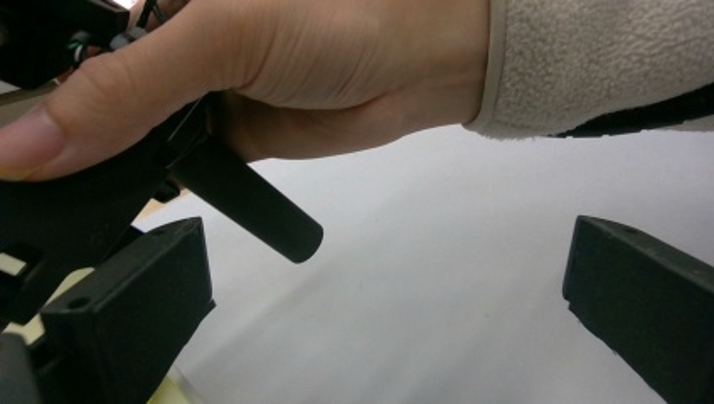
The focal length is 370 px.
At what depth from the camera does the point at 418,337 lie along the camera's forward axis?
9.37 inches

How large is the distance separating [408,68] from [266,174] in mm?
378

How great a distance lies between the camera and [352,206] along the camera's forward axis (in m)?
0.375

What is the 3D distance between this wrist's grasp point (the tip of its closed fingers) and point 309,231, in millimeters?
73

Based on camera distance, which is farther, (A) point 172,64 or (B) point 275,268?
(B) point 275,268

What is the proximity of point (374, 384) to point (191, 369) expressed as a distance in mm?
121

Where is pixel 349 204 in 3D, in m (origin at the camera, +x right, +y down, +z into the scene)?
(-0.008, 0.002, 0.378)

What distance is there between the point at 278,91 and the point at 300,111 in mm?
36

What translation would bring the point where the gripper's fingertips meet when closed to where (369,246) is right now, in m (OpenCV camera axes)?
(0.001, 0.031, 0.205)

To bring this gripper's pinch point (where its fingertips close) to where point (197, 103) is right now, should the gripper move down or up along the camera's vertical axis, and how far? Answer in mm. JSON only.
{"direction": "up", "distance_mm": 36}

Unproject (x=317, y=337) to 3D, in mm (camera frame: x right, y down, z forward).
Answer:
(-27, 92, 247)

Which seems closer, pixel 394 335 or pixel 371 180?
pixel 394 335

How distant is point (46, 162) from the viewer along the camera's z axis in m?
0.073

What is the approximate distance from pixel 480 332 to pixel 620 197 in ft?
0.686

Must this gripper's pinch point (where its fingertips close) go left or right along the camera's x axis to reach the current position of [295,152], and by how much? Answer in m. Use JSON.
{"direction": "left", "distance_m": 0.034}

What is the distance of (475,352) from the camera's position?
22.4cm

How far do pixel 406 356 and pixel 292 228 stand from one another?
118mm

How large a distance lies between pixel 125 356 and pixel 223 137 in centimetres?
10.2

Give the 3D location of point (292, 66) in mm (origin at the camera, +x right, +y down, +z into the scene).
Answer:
(-15, -32, 86)

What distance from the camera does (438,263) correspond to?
11.50 inches

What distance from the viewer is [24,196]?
7.9 centimetres

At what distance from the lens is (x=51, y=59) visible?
0.101 meters

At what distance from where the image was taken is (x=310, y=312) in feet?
0.874

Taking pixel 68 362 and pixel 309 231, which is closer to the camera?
pixel 68 362

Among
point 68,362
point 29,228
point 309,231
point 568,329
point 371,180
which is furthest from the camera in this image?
point 371,180

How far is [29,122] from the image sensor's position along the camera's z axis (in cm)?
7.1

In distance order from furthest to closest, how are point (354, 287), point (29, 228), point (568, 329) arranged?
point (354, 287) > point (568, 329) > point (29, 228)
